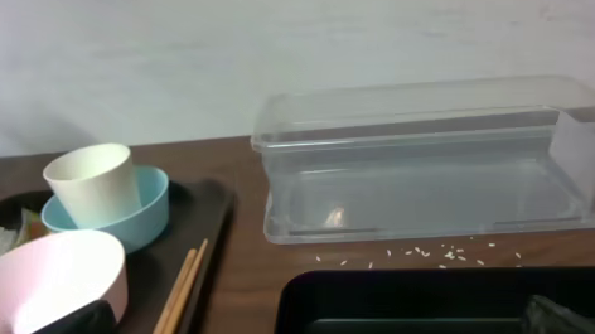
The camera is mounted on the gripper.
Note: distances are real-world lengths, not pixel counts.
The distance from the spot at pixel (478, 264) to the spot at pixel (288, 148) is 7.5 inches.
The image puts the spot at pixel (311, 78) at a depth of 23.2 inches.
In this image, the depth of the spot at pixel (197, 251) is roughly 14.8 inches.
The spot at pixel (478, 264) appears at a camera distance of 13.3 inches.
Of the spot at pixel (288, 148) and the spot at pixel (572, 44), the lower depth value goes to the spot at pixel (288, 148).
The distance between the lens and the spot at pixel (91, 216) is 14.2 inches.
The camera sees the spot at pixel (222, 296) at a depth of 13.4 inches.
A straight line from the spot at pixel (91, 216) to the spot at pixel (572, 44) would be 24.5 inches long.
